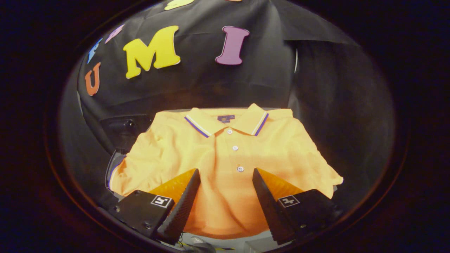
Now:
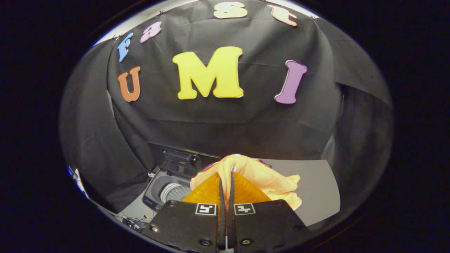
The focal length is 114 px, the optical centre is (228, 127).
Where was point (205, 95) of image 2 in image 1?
[147, 69]
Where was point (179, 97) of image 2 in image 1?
[127, 77]
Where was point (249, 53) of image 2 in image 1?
[185, 27]
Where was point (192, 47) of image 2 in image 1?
[139, 35]
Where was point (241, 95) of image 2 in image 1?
[178, 61]
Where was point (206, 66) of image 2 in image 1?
[147, 45]
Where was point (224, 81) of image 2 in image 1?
[162, 53]
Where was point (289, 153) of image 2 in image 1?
hidden
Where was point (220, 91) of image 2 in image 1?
[159, 62]
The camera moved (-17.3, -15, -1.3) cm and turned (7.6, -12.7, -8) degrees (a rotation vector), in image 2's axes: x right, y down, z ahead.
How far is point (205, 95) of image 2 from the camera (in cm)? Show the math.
Same point in image 1: (147, 69)
Lens distortion: too large to triangulate
Depth ≈ 56.5 cm
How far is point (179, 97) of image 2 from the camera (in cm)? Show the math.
Same point in image 1: (127, 77)
Lens distortion: too large to triangulate
Depth ≈ 58.8 cm
